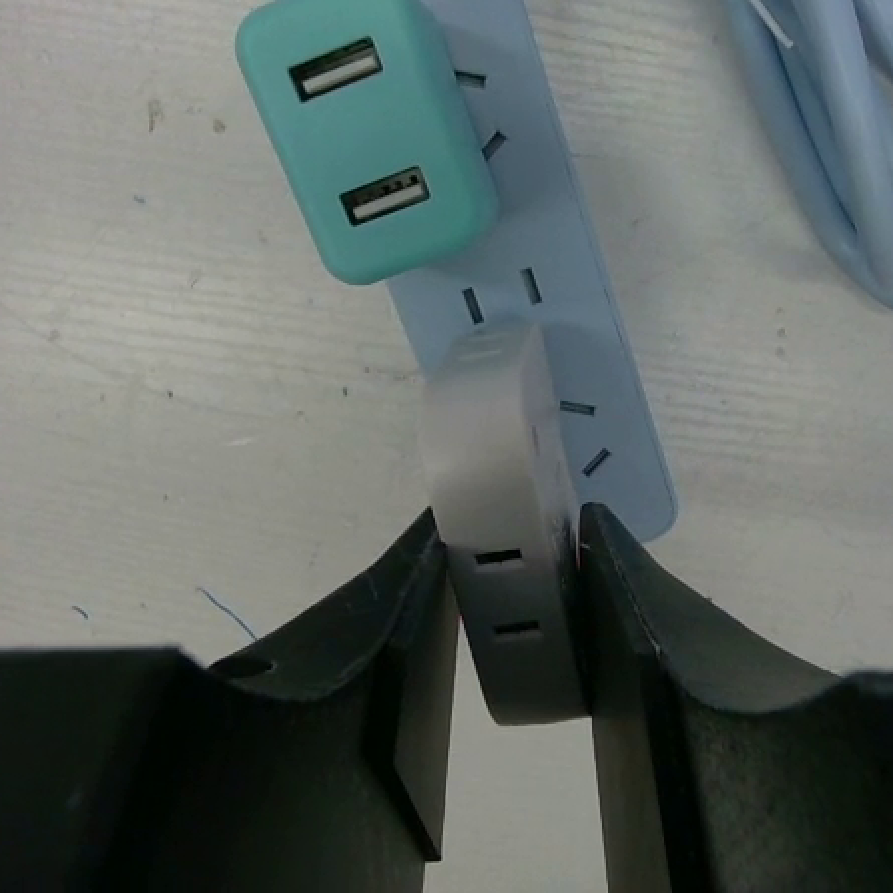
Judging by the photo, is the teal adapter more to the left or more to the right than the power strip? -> left
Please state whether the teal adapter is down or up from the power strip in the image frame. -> up
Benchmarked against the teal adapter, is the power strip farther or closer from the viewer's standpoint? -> farther
